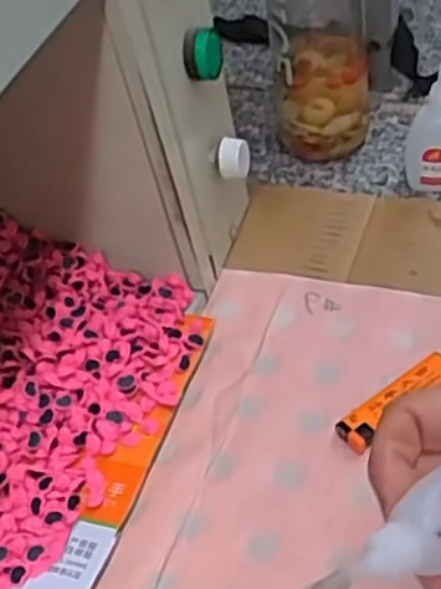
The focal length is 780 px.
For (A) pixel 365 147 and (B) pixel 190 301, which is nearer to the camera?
(B) pixel 190 301

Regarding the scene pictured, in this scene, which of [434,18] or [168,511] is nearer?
[168,511]

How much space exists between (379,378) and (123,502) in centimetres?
17.1

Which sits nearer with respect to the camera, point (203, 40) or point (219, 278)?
point (203, 40)

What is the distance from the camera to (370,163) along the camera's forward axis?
0.637 metres

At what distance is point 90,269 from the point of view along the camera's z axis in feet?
1.743

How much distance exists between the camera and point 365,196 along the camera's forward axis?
0.603 m

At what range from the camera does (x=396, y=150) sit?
642 millimetres

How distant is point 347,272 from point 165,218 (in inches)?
5.17

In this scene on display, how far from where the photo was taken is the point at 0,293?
512mm

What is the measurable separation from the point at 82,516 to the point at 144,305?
0.513 feet

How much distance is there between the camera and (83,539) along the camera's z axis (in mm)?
411

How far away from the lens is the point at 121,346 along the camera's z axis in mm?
485

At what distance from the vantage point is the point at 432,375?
45.1 cm

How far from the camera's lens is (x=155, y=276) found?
53.4cm

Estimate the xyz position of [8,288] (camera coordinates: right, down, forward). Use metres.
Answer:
(-0.133, -0.001, 0.514)

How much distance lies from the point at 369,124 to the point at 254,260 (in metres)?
0.178

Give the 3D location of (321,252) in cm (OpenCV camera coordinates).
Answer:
(7.2, -2.8, 56.6)

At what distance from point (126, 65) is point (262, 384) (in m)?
0.192

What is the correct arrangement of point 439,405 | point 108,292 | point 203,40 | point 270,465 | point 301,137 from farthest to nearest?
point 301,137 → point 108,292 → point 203,40 → point 270,465 → point 439,405

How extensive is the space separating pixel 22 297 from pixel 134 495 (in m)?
0.156

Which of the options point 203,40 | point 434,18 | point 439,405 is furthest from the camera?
point 434,18

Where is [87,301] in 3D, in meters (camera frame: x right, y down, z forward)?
(-0.084, 0.006, 0.518)
